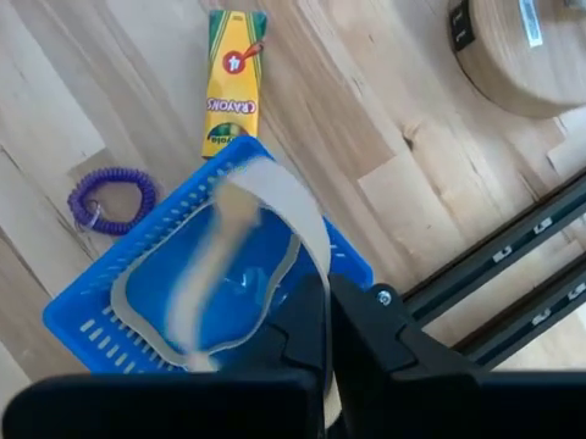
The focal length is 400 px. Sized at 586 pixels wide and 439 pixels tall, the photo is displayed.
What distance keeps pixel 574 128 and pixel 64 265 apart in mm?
383

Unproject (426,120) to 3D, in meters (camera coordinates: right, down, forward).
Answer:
(0.097, -0.072, 0.287)

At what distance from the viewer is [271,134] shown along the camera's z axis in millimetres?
276

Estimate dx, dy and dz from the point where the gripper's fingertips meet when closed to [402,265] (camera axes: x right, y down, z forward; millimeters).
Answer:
(69, 15, 180)

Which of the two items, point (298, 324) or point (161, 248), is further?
point (161, 248)

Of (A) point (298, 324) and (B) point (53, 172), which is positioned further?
(B) point (53, 172)

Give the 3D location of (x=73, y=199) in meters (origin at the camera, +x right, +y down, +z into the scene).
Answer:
(-0.143, -0.013, 0.256)

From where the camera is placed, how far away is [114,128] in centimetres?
26.5

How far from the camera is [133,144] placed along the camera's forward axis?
26.6 centimetres

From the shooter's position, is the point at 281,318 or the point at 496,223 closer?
the point at 281,318

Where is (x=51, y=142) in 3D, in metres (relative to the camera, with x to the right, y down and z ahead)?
(-0.160, -0.051, 0.261)

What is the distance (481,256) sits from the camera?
277 mm

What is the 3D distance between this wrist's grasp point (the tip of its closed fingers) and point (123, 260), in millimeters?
162

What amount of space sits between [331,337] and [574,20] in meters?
0.290

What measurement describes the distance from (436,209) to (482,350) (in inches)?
4.15

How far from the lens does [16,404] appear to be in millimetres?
35

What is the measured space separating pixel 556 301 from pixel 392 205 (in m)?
0.137

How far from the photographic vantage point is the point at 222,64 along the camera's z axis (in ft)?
0.832

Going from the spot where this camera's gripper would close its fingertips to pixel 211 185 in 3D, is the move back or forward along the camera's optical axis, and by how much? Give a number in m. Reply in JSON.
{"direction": "forward", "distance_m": 0.121}

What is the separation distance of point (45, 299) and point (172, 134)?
0.140 metres

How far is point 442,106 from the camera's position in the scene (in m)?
0.288

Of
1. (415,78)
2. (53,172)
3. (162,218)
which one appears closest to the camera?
(162,218)

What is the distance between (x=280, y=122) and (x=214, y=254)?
0.102 metres

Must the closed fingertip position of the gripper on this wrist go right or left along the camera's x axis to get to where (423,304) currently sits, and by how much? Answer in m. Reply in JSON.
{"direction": "right", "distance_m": 0.079}

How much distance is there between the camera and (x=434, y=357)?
62mm

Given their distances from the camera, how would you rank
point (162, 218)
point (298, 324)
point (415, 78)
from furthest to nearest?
point (415, 78) → point (162, 218) → point (298, 324)

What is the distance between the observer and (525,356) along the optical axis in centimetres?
29.3
